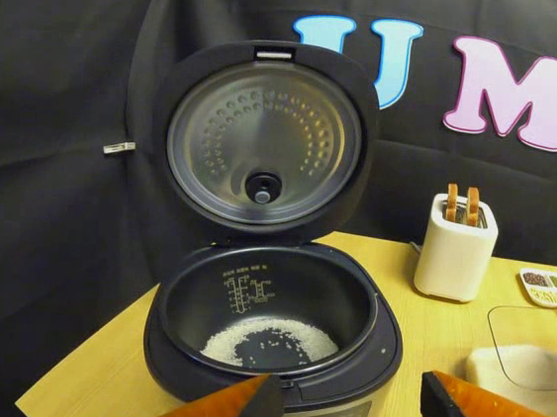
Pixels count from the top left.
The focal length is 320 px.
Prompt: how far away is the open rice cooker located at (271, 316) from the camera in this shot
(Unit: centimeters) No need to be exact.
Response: 40

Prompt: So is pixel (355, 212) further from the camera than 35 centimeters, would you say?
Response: yes

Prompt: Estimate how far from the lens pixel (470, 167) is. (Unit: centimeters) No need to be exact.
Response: 69

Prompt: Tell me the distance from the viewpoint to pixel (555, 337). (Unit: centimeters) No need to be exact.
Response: 34

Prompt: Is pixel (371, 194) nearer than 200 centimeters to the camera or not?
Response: yes

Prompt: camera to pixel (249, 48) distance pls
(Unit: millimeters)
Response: 254

